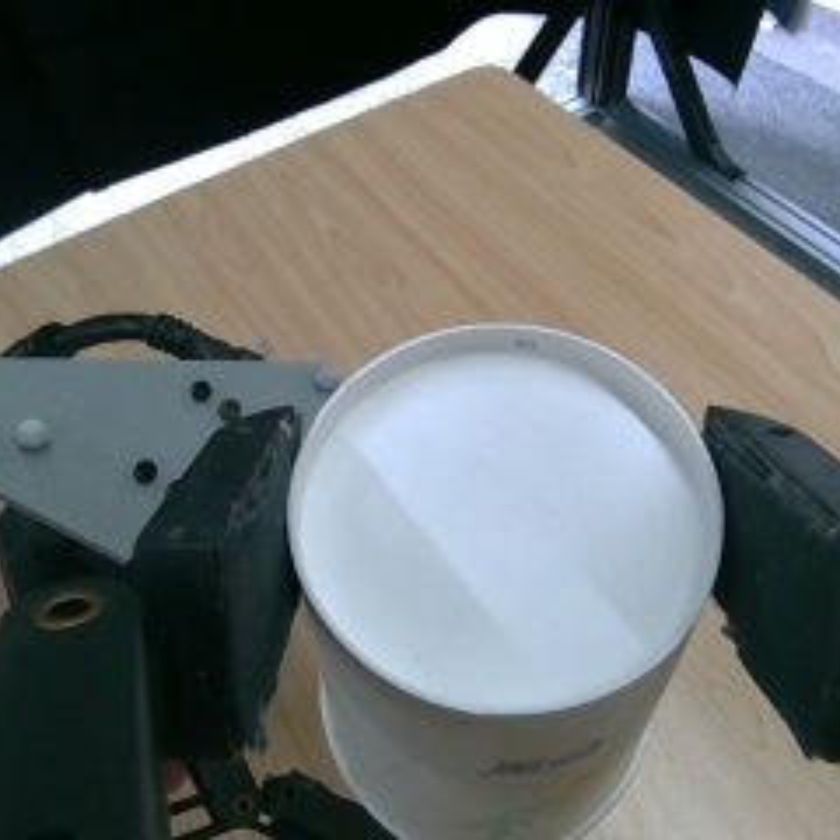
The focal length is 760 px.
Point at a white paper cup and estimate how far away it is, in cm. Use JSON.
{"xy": [509, 502], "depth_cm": 9.0}
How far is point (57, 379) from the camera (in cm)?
13.5
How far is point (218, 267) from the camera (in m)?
0.48
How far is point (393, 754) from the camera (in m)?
0.09
